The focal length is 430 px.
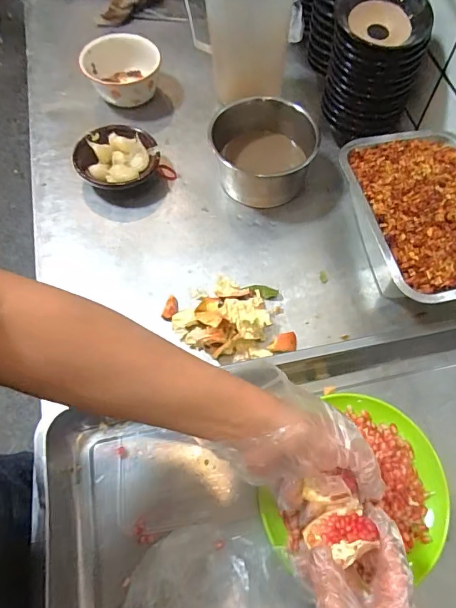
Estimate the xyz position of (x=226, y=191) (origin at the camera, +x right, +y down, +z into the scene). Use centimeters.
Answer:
(0.4, -17.0, 64.0)

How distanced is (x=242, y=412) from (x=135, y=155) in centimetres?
47.7

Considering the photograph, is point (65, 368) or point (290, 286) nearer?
point (65, 368)

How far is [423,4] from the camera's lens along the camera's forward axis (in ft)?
1.672

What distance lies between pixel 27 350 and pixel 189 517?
27.4 centimetres

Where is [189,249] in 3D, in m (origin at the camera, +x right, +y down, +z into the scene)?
(-0.050, -0.080, 0.621)

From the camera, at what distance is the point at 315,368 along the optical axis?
20.12 inches

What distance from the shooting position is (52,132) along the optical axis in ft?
2.360

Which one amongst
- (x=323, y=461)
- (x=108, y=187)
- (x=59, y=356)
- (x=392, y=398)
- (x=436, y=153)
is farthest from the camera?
(x=108, y=187)

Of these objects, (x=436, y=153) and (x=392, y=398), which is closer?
(x=392, y=398)

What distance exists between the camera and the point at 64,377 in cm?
29.4

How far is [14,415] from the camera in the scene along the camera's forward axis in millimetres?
1385

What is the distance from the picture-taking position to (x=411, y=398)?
50.1cm

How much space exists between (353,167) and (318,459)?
38.7 cm

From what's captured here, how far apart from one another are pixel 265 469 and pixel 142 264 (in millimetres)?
364

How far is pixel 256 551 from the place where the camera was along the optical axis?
42.1 cm

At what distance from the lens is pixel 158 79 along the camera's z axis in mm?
740

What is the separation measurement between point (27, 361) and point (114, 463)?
0.788ft

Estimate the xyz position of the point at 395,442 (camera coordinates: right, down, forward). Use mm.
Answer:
(190, 154, 461)

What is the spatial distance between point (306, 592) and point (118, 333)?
29.1cm

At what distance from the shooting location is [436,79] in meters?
0.591

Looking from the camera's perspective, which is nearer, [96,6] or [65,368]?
[65,368]

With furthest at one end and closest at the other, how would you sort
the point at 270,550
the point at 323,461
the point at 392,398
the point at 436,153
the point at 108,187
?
1. the point at 108,187
2. the point at 436,153
3. the point at 392,398
4. the point at 270,550
5. the point at 323,461
